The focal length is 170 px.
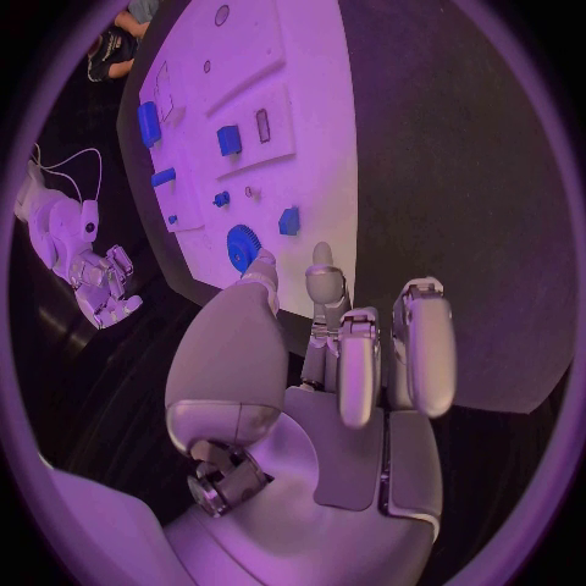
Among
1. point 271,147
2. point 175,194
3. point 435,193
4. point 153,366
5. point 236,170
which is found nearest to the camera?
point 435,193

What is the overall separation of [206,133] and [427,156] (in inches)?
9.06

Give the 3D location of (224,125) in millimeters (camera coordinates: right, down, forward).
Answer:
(-77, -143, 132)

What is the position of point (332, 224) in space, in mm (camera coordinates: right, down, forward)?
(35, -53, 151)

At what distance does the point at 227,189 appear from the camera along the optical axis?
0.608 feet

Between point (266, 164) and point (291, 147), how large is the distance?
1.39 inches

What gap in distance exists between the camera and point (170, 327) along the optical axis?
69.4 cm

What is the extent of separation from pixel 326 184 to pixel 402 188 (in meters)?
0.065

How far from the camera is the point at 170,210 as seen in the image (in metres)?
0.254

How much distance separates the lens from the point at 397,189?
0.110 metres

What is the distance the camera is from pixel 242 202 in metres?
0.187

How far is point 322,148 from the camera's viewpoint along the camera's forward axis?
11.8 centimetres

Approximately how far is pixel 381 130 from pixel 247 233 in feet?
0.544

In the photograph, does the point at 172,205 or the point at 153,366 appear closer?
the point at 172,205

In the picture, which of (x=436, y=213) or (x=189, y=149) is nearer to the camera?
(x=436, y=213)

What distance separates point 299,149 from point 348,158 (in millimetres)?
43

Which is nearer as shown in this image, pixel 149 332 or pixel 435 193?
pixel 435 193

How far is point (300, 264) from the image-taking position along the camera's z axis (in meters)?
0.195

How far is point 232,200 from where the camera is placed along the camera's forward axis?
0.192 meters

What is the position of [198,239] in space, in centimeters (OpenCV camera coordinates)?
(-18.4, -8.1, 27.6)

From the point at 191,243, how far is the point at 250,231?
0.619 feet

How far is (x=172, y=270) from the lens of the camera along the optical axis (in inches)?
17.94

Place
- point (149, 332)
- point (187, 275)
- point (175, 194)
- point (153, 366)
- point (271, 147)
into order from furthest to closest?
point (149, 332)
point (153, 366)
point (187, 275)
point (175, 194)
point (271, 147)
